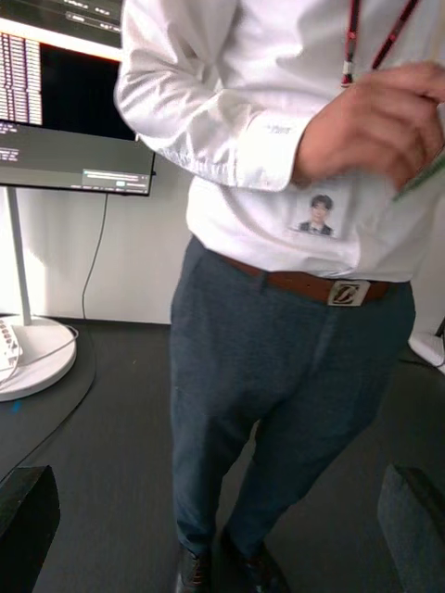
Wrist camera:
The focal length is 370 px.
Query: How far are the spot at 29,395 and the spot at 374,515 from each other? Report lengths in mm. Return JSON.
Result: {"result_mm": 1367}
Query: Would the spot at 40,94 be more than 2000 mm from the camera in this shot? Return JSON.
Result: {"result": false}
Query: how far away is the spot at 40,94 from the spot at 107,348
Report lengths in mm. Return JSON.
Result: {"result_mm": 1110}
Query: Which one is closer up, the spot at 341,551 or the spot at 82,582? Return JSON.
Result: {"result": "spot at 82,582"}
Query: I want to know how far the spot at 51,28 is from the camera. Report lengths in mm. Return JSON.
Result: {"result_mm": 1075}
